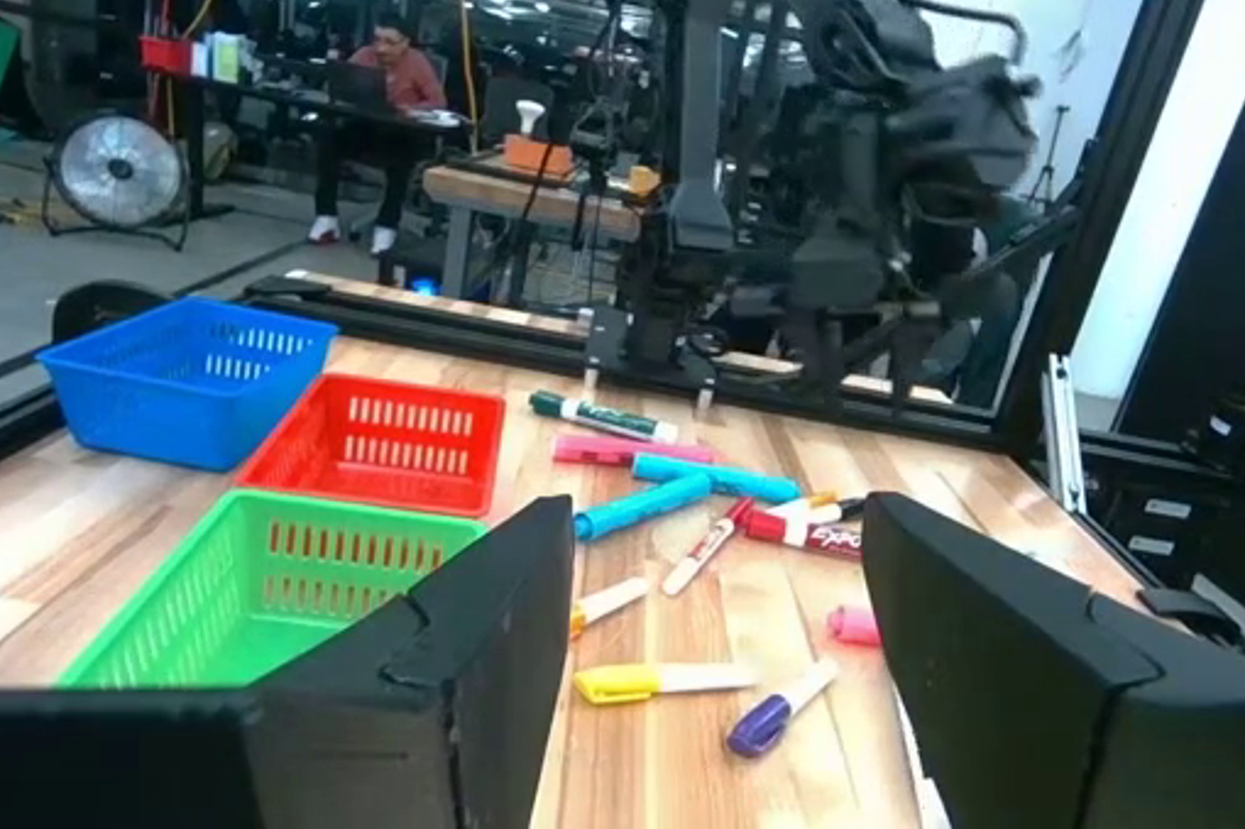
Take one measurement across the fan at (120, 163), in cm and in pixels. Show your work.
Physical size ≈ 49.3 cm
Edges: (112, 229), (127, 117)
Apparent size = √((127 - 112)² + (229 - 117)²) = 113 px
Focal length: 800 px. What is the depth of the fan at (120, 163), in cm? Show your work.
Distance from the camera = focal length · physical size / apparent size = 800 · 49.3 / 113 = 349.0 cm
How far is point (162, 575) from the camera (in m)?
0.283
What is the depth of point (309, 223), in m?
4.149
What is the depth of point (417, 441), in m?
0.503
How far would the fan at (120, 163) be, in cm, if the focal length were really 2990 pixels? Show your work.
Distance from the camera = focal length · physical size / apparent size = 2990 · 49.3 / 113 = 1304.5 cm
